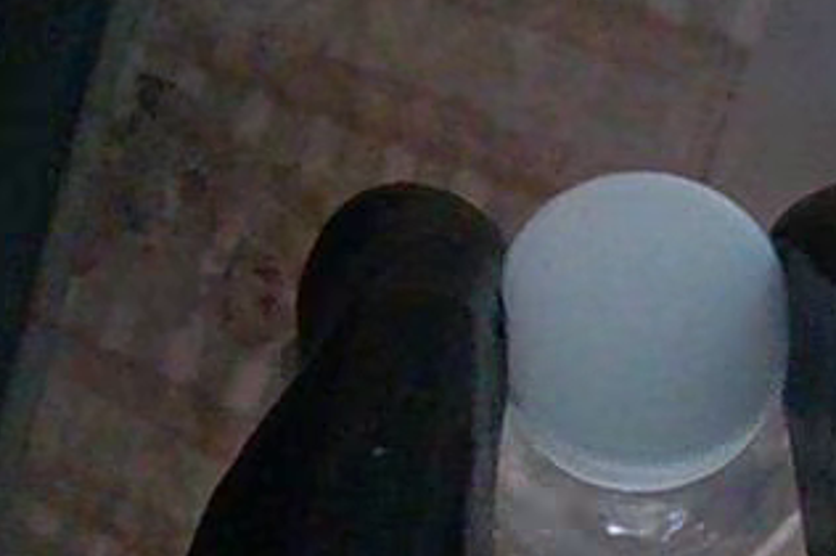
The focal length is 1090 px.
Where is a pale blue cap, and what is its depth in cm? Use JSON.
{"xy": [649, 324], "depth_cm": 9.5}
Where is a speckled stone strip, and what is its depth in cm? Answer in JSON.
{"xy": [427, 112], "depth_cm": 71.0}
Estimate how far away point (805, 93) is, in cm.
65.3
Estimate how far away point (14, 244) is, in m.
0.779
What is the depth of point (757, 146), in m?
0.661
